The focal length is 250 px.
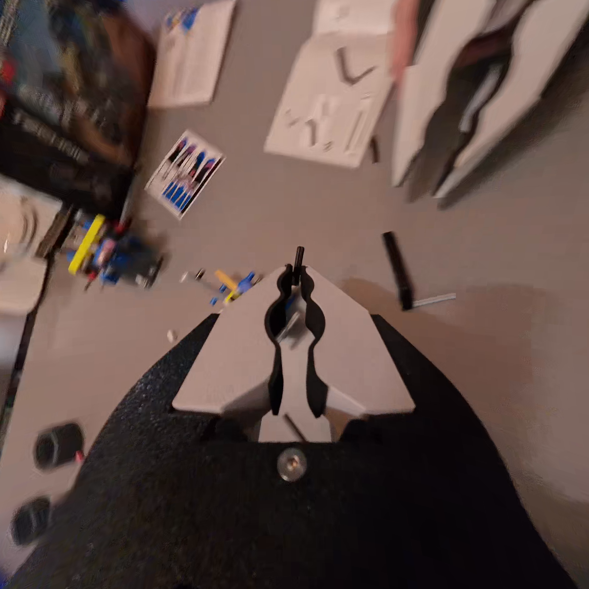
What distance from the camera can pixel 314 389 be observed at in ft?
0.235

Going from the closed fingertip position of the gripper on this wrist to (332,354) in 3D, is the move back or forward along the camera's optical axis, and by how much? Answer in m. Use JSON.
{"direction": "back", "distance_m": 0.073}

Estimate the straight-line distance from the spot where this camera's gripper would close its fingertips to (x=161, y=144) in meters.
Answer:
0.290

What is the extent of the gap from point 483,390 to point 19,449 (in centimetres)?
51.0

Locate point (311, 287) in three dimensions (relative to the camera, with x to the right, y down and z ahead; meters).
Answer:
(0.008, -0.003, 0.114)

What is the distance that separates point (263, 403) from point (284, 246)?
186 millimetres

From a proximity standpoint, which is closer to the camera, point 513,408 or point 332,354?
point 332,354

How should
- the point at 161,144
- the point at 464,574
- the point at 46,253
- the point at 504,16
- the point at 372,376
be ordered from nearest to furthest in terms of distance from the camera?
the point at 464,574, the point at 372,376, the point at 504,16, the point at 46,253, the point at 161,144

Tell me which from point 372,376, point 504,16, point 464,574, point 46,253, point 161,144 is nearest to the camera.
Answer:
point 464,574

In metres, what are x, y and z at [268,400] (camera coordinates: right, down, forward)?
(-0.008, 0.030, 0.071)

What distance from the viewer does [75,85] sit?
0.821ft

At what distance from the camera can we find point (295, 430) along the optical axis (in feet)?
0.673

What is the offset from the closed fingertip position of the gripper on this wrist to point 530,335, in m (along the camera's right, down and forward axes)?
(0.163, 0.043, 0.018)

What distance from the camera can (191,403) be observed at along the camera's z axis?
0.065 metres

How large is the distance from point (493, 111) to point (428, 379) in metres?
0.165

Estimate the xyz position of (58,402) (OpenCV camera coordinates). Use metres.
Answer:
(-0.286, 0.131, 0.299)

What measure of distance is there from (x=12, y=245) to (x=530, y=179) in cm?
61.6

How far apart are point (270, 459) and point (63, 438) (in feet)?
1.129

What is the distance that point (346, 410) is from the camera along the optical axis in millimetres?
66

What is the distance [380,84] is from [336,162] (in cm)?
8.2

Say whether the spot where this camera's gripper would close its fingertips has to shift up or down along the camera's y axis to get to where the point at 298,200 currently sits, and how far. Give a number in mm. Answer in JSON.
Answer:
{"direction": "up", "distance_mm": 77}

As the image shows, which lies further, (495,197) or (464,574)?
(495,197)

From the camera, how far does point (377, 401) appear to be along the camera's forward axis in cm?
6.6

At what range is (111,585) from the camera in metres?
0.036

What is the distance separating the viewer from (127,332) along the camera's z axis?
0.927ft

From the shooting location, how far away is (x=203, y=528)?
42 mm
